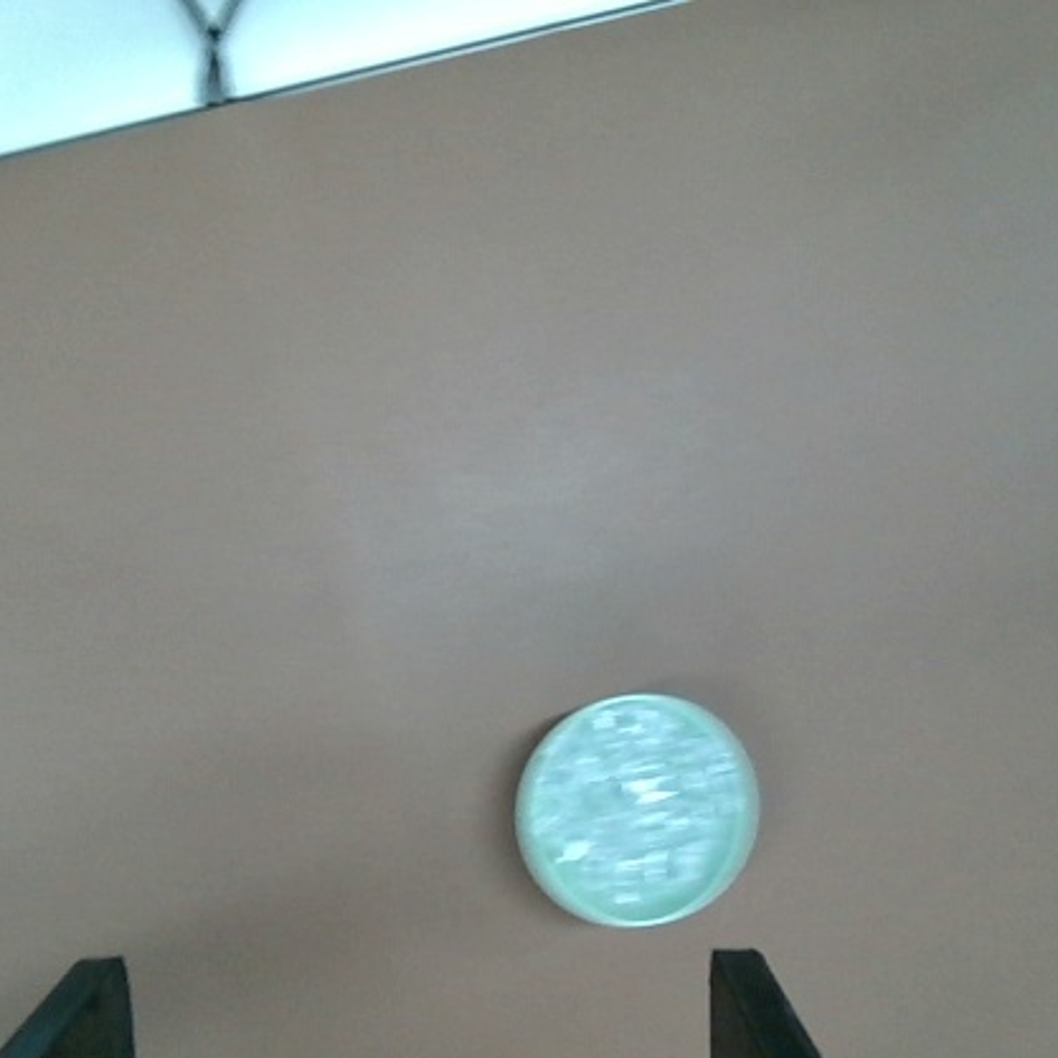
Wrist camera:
What does the pale green dish @ (638, 800) measure across? Use a full sentence.
=> The true width of the pale green dish @ (638, 800) is 14.0 cm.
Please tell me the depth of the pale green dish @ (638, 800) as seen from the camera. Use a full sentence.
=> From the viewpoint of this photo, the pale green dish @ (638, 800) is 58.4 cm away.
